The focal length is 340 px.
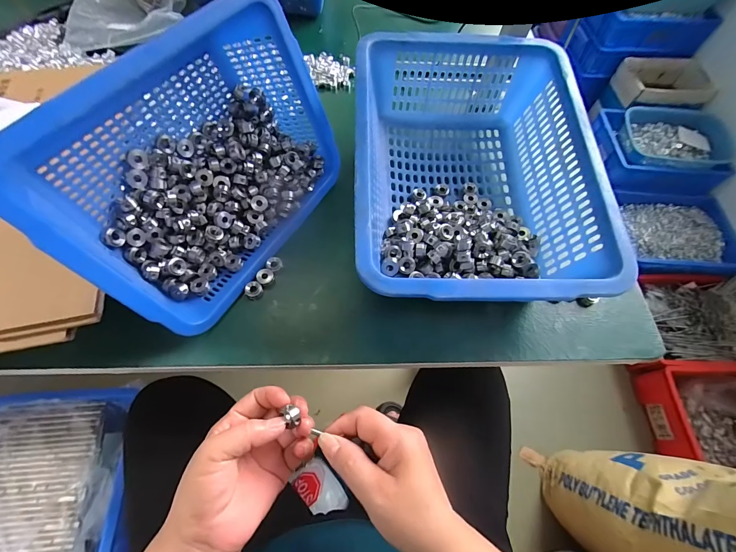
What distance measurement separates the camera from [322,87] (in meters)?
0.588

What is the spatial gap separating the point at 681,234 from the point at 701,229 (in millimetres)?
112

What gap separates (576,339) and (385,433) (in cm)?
27.5

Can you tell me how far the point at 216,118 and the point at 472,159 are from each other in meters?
0.359

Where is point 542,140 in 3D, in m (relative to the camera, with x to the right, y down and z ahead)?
(0.231, -0.179, 0.446)

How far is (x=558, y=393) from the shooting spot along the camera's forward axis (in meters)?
1.052

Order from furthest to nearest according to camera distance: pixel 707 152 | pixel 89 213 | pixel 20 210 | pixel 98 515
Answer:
pixel 707 152
pixel 98 515
pixel 89 213
pixel 20 210

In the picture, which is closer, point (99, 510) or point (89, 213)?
point (89, 213)

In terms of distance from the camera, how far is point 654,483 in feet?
2.395

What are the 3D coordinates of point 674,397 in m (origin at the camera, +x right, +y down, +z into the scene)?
(0.922, 0.365, 1.015)

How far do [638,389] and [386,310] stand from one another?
1.235 metres

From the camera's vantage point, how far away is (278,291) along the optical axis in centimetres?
41.3

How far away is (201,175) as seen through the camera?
400mm

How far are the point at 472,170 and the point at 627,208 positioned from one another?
1250 millimetres

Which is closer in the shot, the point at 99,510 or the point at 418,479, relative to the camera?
the point at 418,479

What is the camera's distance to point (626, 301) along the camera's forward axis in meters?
0.423

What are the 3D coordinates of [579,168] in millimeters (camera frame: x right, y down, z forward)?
(242, -124, 388)

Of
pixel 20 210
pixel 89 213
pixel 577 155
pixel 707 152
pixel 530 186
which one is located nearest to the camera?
pixel 20 210

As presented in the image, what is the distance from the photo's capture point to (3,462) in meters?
0.591

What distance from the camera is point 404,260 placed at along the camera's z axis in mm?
384

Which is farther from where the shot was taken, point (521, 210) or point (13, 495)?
point (13, 495)

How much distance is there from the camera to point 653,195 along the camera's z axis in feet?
4.365

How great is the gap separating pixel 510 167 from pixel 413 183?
0.485ft
